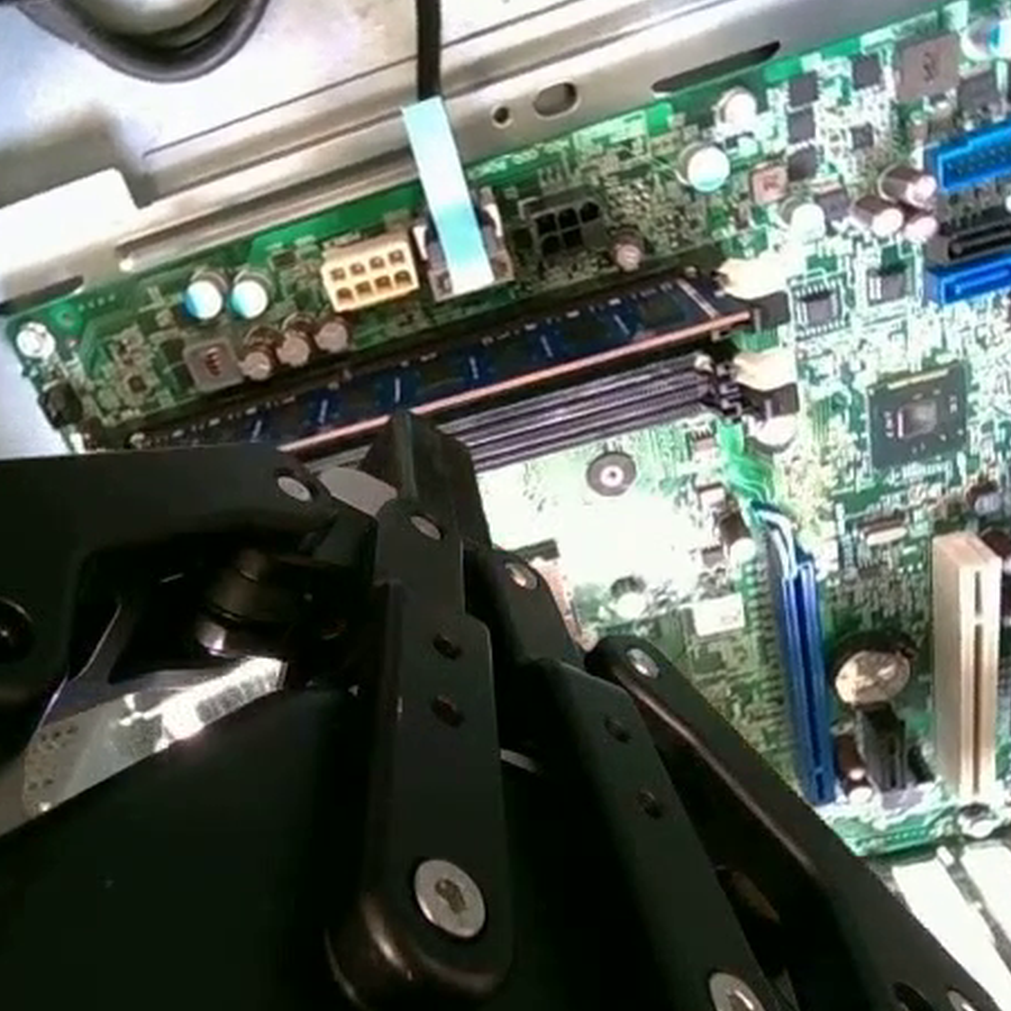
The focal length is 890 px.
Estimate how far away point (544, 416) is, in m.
0.20
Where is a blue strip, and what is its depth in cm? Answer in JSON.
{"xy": [425, 124], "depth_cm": 16.8}
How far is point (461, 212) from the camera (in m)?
0.17
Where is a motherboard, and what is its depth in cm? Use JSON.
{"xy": [767, 378], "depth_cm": 18.5}
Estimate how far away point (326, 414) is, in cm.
18.3
